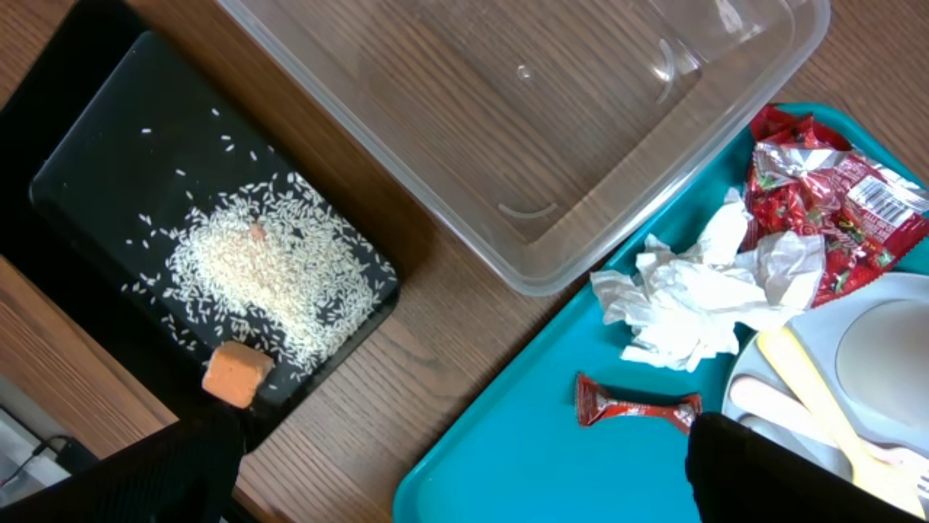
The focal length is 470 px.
In the gripper's forward direction, the gap from the tips to the napkin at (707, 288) measures 164mm.
Compared with the jaws, the napkin is off to the right.
Along the gripper's pointing direction, the orange cube lies ahead of the fingertips by 192mm.
From the fingertips, the distance to the red foil wrapper at (598, 407) comes to 236mm.
Depth-wise, along the approach, the black tray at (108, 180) lies in front of the fingers by 260mm.
